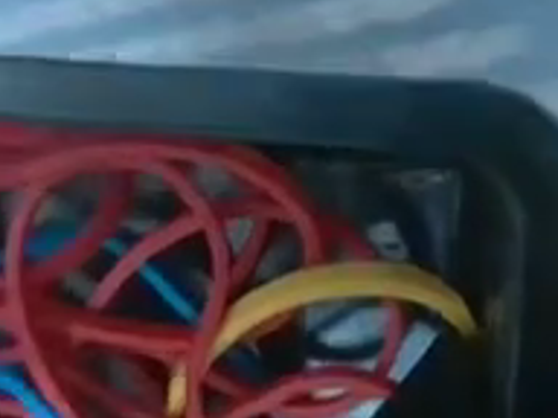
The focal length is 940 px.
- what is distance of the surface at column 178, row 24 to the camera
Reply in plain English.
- 14.9 in from the camera.
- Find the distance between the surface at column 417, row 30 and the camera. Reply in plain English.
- Roughly 13.2 in.
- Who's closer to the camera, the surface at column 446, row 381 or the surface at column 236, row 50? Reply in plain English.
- Pretty sure it's the surface at column 446, row 381.
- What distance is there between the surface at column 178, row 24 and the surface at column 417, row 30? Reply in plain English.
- It's about 3.9 in.
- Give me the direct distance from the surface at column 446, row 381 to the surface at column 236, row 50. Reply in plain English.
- The distance is about 11.6 in.
